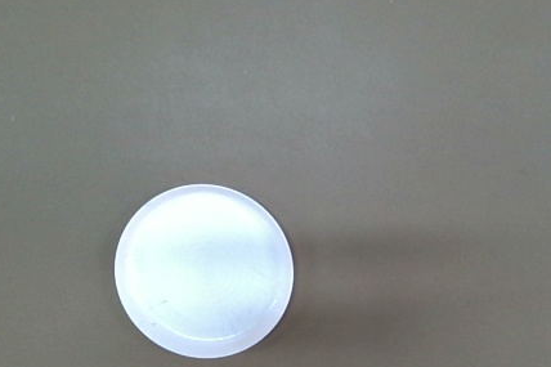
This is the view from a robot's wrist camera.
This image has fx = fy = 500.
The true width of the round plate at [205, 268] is 18.4 cm.
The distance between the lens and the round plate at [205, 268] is 53.0 cm.
